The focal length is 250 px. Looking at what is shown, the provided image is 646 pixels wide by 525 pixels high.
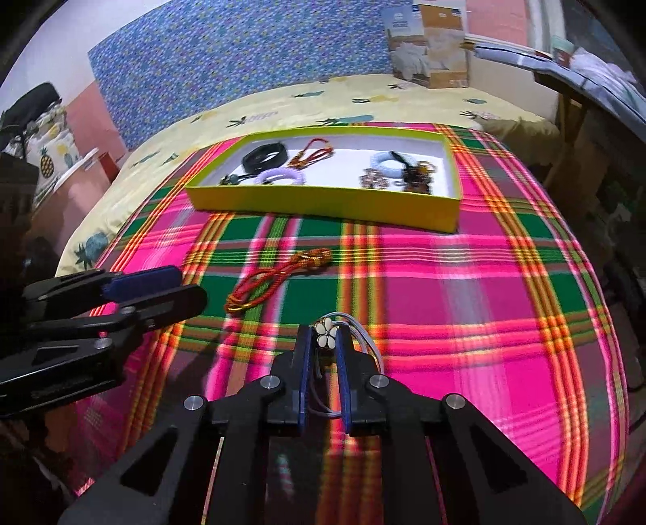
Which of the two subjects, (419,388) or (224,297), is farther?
(224,297)

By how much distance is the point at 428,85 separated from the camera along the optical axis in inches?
37.24

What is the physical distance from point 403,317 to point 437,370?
3.9 centimetres

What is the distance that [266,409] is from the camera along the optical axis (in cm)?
6.8

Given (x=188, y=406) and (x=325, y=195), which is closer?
(x=188, y=406)

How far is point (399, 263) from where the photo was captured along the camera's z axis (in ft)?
0.552

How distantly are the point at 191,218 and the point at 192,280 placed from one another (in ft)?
0.333

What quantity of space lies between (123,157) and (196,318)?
1596 millimetres

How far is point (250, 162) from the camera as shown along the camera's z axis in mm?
297

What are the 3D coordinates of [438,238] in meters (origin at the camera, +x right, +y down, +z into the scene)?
(0.091, -0.026, 0.178)

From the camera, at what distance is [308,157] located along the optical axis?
0.274 meters

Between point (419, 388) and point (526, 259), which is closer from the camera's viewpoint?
point (419, 388)

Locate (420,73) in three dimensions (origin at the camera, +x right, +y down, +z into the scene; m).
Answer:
(0.537, -1.066, 0.945)

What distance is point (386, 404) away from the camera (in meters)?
0.068

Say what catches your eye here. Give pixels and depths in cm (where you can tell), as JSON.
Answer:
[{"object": "hair tie", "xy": [326, 337]}, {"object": "yellow bedsheet", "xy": [323, 101], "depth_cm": 83.0}]

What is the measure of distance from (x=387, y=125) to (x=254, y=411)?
417 millimetres

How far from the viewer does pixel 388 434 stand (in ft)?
0.184

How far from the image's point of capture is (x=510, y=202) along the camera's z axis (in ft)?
0.637
